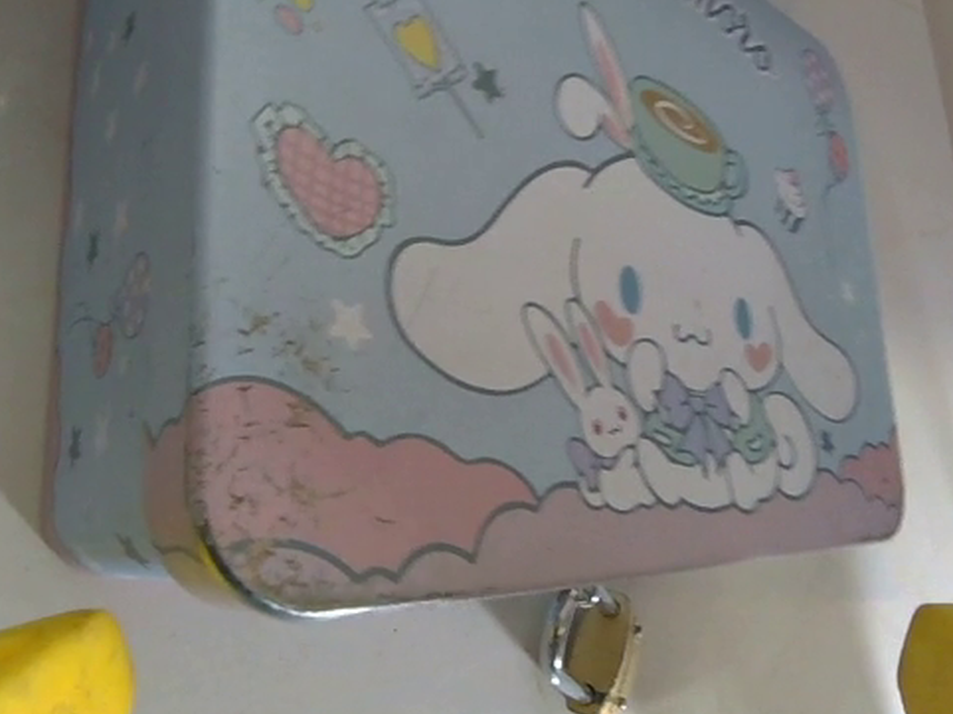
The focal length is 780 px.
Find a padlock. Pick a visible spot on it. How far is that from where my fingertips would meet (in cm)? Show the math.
Where the fingertips would meet: pixel (514, 648), depth ≈ 9.4 cm
Padlock: pixel (594, 657), depth ≈ 18.8 cm
Ahead = object depth - fingertip depth = 18.8 - 9.4 = 9.4 cm
Right of the fingertips ≈ 2.1 cm
Down from the fingertips ≈ 3.8 cm
Straight-line distance = sqrt(ahead^2 + right^2 + down^2) = sqrt(9.4^2 + 2.1^2 + 3.8^2) = 10.4 cm
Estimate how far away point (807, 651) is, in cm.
28.8
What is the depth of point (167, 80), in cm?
9.7
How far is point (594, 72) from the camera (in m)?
0.134
